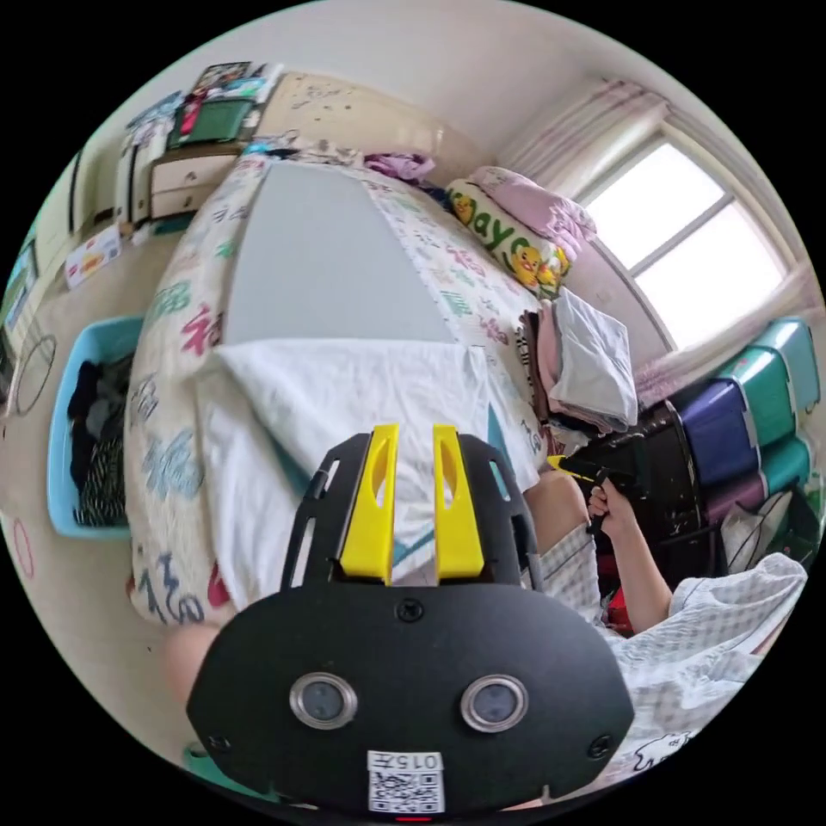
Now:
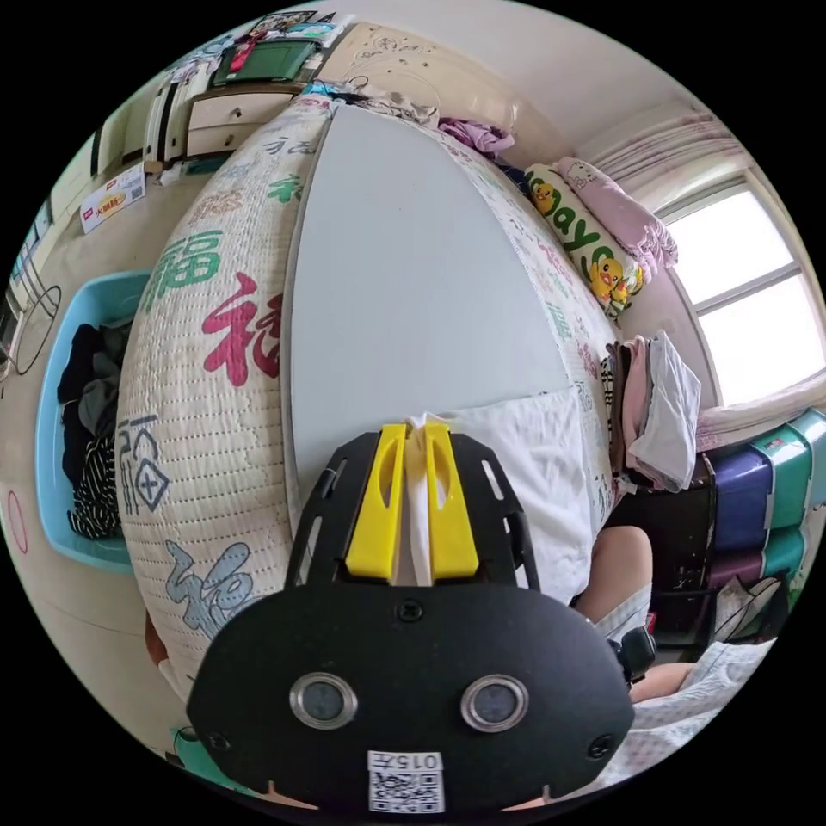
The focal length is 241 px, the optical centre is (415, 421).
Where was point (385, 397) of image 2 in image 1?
[274, 351]
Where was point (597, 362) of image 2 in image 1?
[509, 332]
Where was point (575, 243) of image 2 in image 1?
[494, 242]
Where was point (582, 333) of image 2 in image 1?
[489, 311]
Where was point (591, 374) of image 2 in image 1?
[498, 341]
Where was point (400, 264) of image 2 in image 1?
[294, 284]
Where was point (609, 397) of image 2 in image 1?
[526, 358]
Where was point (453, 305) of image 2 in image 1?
[330, 301]
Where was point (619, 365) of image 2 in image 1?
[529, 329]
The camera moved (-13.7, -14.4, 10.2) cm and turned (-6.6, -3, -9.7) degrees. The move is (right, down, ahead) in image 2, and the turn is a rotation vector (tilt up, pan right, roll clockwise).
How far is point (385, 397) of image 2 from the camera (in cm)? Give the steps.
In image 1: (274, 351)
Lens distortion: too large to triangulate
Depth by eye ≈ 19.0 cm
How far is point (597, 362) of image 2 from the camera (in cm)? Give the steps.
In image 1: (509, 332)
Lens distortion: too large to triangulate
Depth by eye ≈ 59.0 cm
